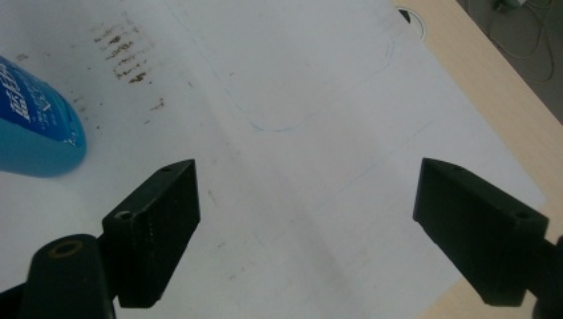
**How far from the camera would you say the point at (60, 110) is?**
219 mm.

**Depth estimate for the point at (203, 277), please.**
234 mm.

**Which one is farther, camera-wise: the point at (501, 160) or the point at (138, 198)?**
The point at (501, 160).

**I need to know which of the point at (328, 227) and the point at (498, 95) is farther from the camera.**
The point at (498, 95).

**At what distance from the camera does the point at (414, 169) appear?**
272 mm.

